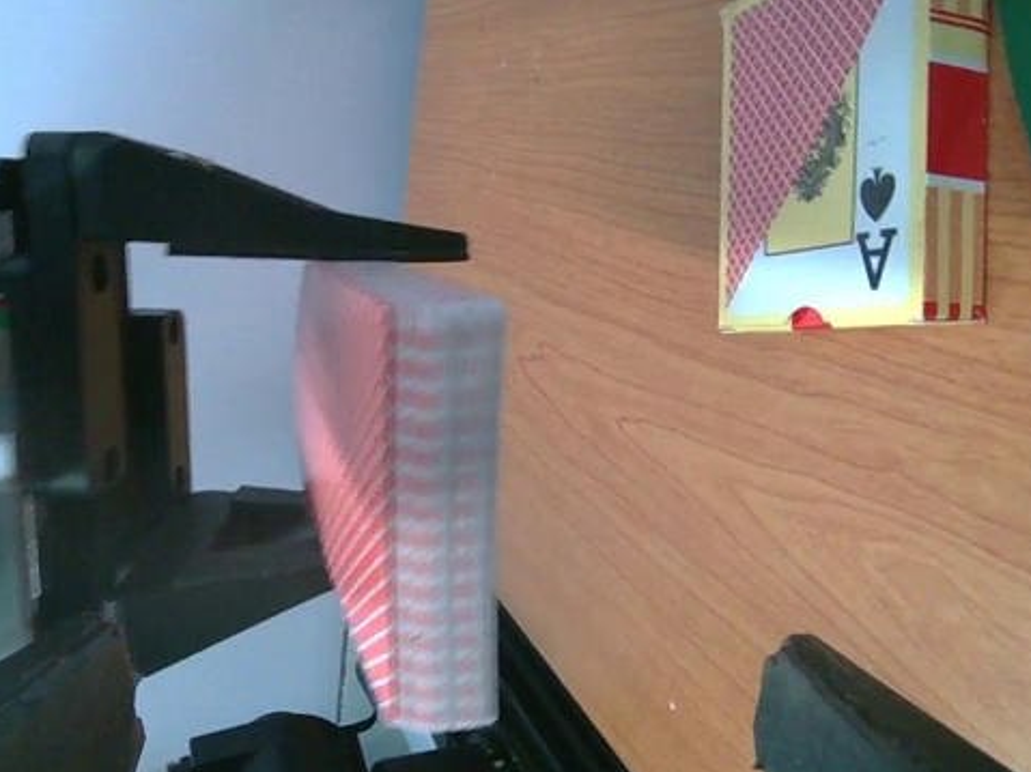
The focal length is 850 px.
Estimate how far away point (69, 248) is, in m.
0.16
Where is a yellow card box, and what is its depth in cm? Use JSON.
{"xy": [857, 54], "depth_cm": 19.4}
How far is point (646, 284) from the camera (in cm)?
30.5
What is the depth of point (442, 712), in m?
0.12
